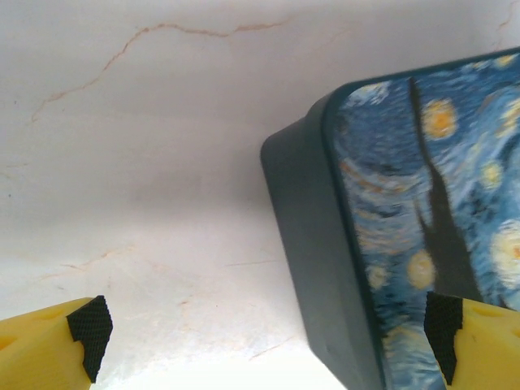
**Relative to my fingertips, how far to the side is the blue swirl-painted tin box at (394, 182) (centimeters)?**
right by 4.0 cm

**how far do I still have to push forward to be even with the blue swirl-painted tin box
[centimeters]**
2.4 cm

